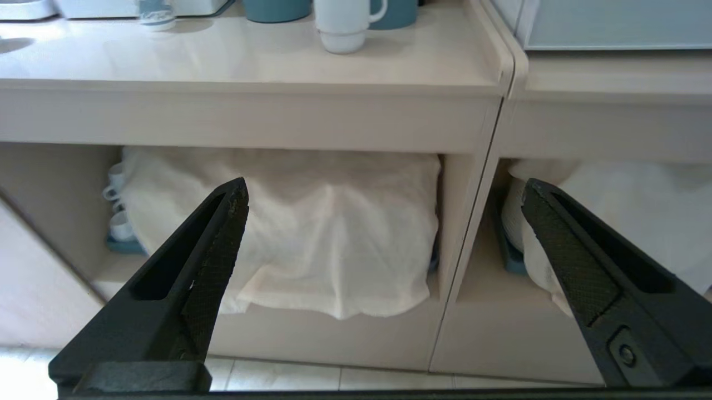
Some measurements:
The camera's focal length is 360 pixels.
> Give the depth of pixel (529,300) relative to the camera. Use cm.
77.5 centimeters.
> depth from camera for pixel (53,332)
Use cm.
101.7 centimeters.
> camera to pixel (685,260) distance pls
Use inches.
27.5 inches.
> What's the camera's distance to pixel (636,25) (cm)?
45.1 centimeters.
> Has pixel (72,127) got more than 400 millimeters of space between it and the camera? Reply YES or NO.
YES.
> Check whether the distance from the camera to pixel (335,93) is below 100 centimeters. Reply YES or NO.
YES.
